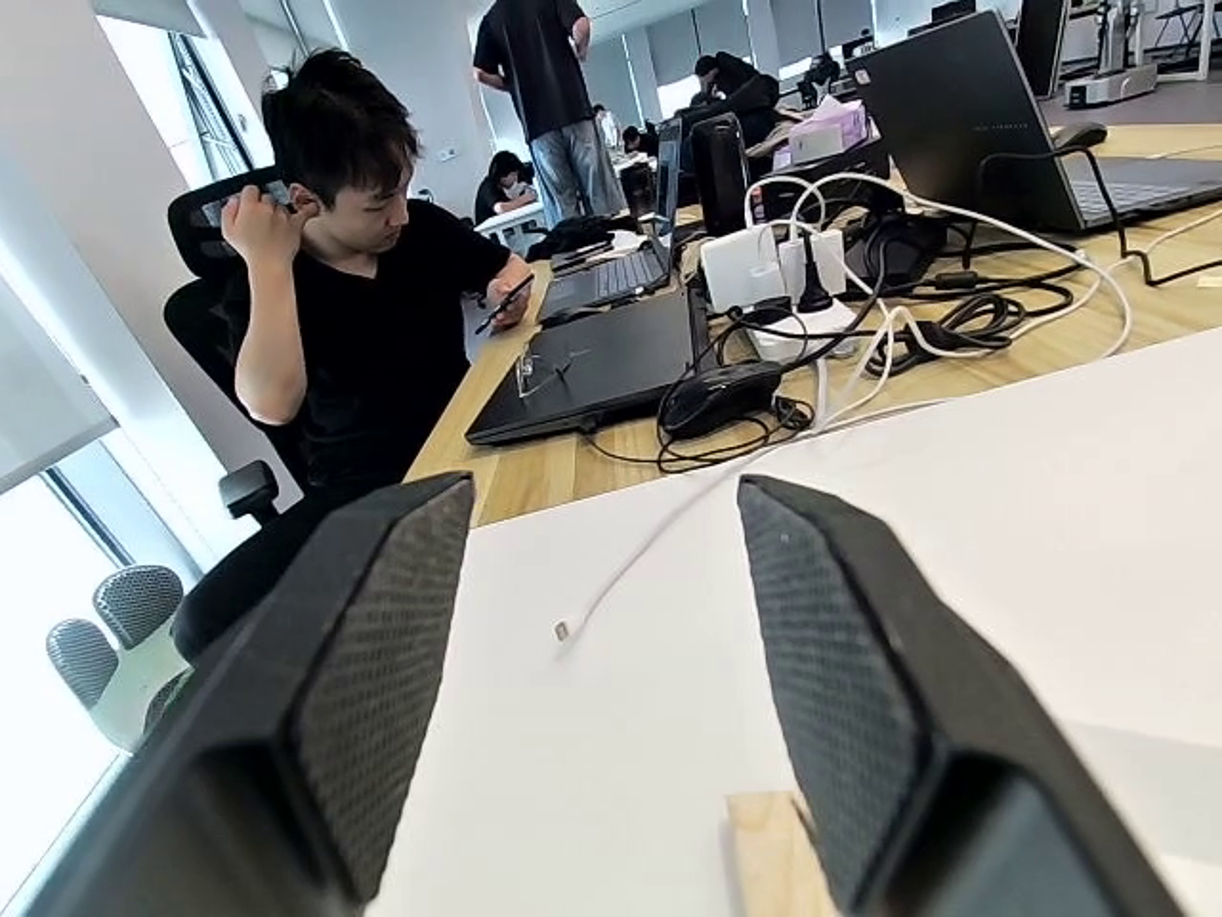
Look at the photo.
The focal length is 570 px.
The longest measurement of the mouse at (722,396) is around 9.8 centimeters.
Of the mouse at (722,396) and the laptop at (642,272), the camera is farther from the laptop.
